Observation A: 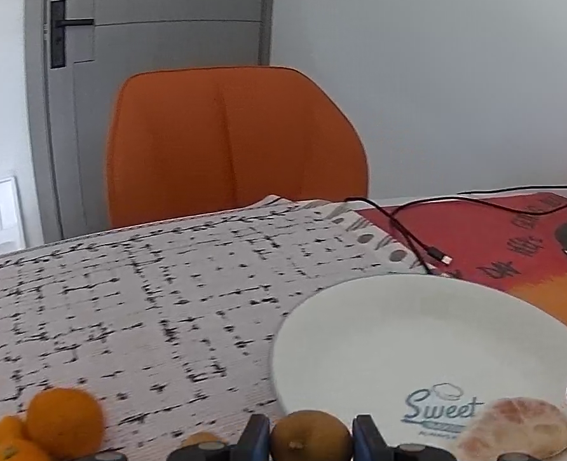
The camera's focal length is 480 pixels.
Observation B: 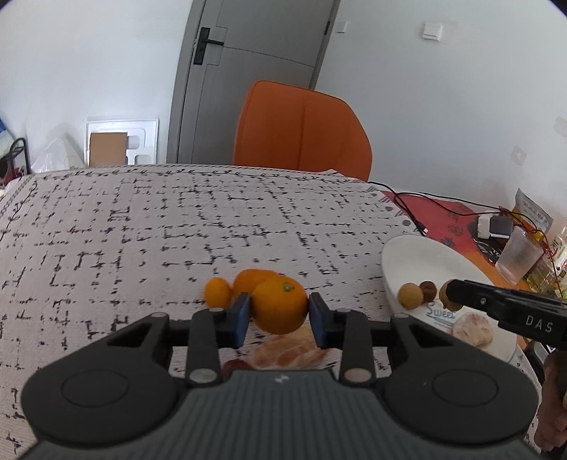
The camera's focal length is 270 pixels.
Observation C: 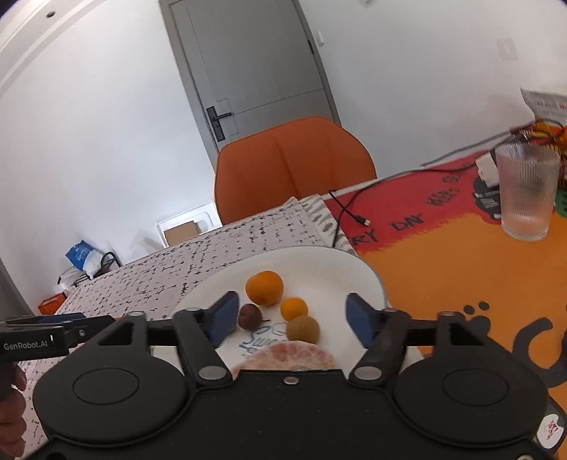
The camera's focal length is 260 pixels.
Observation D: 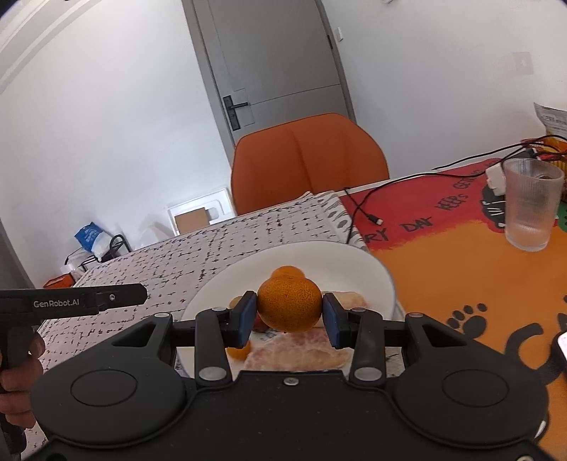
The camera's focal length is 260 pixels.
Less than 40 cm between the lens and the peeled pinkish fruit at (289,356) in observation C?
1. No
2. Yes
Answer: 2
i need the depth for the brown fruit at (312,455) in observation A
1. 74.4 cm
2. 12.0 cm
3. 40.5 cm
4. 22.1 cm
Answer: 2
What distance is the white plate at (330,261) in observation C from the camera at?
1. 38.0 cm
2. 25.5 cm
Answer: 2
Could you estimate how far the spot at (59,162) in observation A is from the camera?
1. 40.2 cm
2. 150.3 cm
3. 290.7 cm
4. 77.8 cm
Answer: 2
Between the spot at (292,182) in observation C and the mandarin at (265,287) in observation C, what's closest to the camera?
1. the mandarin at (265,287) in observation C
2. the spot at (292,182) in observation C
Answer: 1
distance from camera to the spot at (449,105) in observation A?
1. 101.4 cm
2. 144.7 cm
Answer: 1
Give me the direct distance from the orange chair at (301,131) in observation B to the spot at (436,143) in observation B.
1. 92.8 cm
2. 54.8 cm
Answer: 2
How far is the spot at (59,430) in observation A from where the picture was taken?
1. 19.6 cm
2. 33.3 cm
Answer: 1
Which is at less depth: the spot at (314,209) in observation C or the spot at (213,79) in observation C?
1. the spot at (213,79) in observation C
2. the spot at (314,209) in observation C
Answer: 2
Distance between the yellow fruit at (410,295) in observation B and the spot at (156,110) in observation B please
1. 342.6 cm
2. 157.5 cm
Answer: 2
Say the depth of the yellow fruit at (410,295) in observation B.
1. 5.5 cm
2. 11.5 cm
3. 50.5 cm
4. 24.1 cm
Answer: 4
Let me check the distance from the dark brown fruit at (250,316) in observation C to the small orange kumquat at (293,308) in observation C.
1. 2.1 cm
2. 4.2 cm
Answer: 2
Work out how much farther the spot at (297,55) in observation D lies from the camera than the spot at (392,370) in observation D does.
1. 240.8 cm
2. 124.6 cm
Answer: 2
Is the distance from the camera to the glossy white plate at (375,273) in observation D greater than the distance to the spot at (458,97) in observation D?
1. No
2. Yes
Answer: 1
